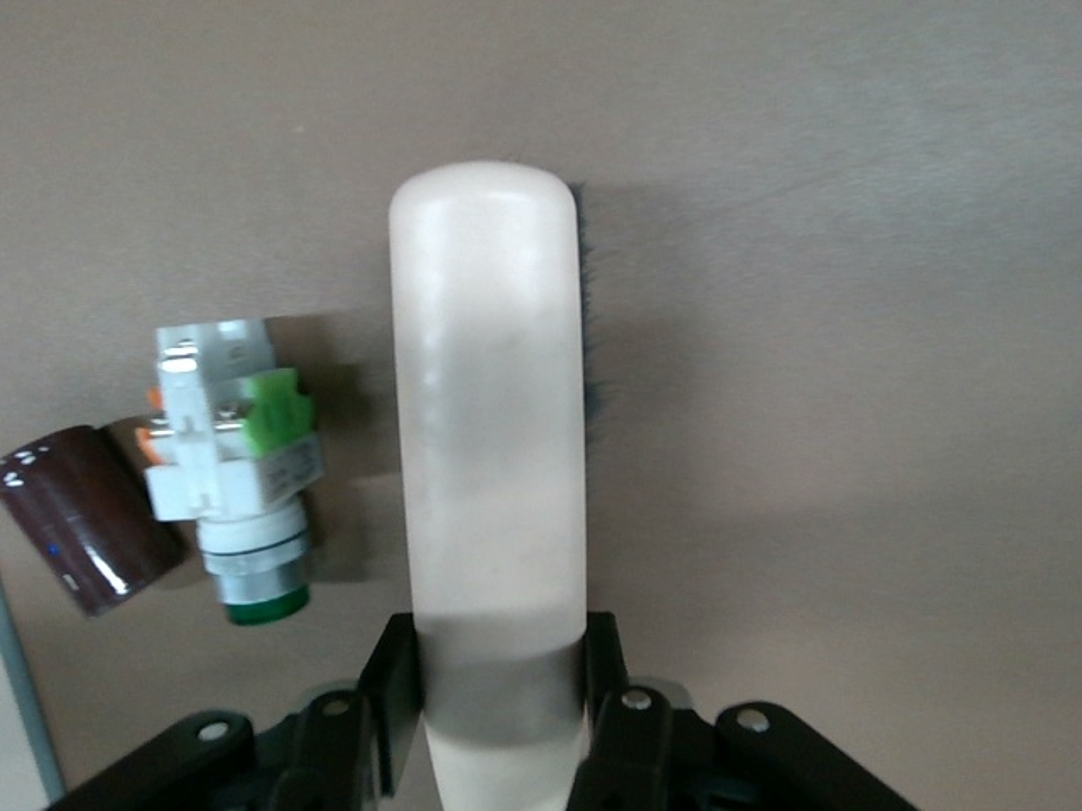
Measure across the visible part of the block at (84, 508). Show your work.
True size ≈ 4.8 cm
Edges: (37, 441), (141, 589)
Apparent size = √((141 − 37)² + (589 − 441)²) = 181 px
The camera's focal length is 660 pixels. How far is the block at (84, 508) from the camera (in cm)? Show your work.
Depth = focal length × true size ÷ apparent size = 660 × 4.8 ÷ 181 = 17.5 cm
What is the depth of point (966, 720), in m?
0.180
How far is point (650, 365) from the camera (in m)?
0.172
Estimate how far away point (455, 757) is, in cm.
13.9
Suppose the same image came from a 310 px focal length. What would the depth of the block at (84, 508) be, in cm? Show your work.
Depth = focal length × true size ÷ apparent size = 310 × 4.8 ÷ 181 = 8.2 cm
